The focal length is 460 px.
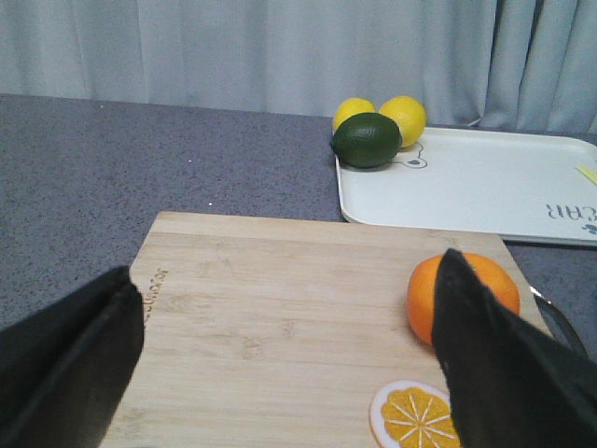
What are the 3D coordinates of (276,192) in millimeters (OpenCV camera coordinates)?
(-26, -12, 516)

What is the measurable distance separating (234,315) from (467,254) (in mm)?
172

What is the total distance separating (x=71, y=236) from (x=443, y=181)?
414 millimetres

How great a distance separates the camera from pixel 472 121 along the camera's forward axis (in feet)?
2.40

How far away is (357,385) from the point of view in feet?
0.95

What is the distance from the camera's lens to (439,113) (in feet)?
2.41

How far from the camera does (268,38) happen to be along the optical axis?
0.67m

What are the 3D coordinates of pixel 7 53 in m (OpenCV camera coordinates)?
(-0.432, -0.221, 0.682)

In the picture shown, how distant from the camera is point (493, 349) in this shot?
8.3 cm

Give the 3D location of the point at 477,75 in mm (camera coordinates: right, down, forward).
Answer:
(263, -189, 681)

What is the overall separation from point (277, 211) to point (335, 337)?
0.19 metres

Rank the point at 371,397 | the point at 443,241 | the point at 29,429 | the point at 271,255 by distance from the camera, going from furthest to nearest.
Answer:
the point at 443,241 > the point at 271,255 > the point at 371,397 > the point at 29,429

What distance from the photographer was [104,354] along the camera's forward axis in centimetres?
8.4

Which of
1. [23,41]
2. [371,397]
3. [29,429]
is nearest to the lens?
[29,429]

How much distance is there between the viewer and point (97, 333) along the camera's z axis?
0.267 ft

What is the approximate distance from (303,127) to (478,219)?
299mm

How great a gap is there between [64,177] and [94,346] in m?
0.49

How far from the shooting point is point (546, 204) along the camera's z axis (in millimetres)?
527

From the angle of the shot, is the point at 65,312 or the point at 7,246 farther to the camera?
the point at 7,246

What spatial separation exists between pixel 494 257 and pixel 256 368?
9.56 inches

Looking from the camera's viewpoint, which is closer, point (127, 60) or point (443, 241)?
point (443, 241)

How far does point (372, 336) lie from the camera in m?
0.33

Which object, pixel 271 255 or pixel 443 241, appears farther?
pixel 443 241
